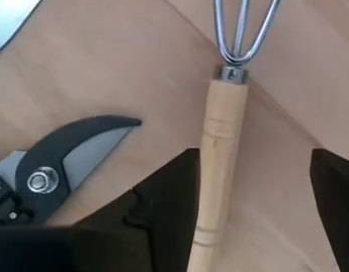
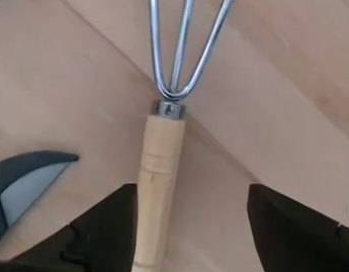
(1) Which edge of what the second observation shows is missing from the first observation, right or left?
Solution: right
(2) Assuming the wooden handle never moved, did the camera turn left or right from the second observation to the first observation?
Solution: left
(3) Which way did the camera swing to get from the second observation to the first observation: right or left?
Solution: left
